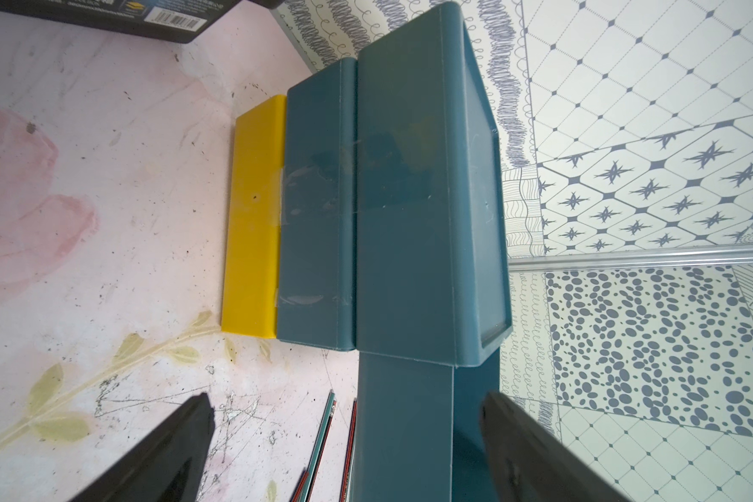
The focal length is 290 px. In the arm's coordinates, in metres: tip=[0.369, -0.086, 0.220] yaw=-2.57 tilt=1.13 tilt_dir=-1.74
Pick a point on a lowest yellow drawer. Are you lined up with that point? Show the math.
Lowest yellow drawer: at (252, 258)
Going straight down, the gripper lands at: (117, 369)
Offset right in the picture: about 0.066 m
Offset up in the picture: about 0.082 m
Picture right, in the arm's axes = (cos(yaw), sin(yaw)) = (cos(-2.57), sin(-2.57)) = (-0.841, -0.541)
Picture up, in the arm's axes = (-sin(yaw), cos(yaw)) = (0.541, -0.841)
Move = offset right * picture right + offset up * picture up = 0.066 * (-0.841, -0.541) + 0.082 * (0.541, -0.841) = (-0.011, -0.105) m
New position = tip + move = (0.369, -0.086) + (-0.011, -0.105) = (0.358, -0.191) m
Distance to move = sqrt((-0.011)^2 + (-0.105)^2) = 0.106 m
Lined up (within 0.02 m)? 0.106 >= 0.02, so no
